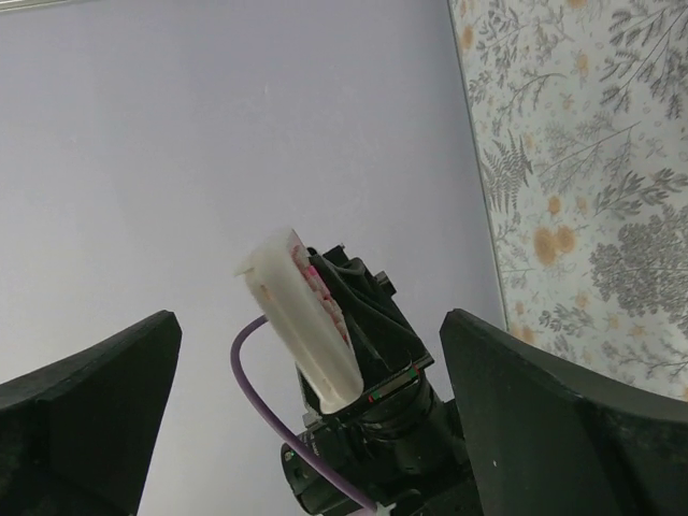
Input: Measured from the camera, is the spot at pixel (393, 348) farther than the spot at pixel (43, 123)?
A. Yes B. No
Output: B
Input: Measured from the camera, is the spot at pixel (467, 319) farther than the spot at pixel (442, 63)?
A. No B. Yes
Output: A
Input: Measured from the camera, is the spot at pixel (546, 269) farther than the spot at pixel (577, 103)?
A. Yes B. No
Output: A
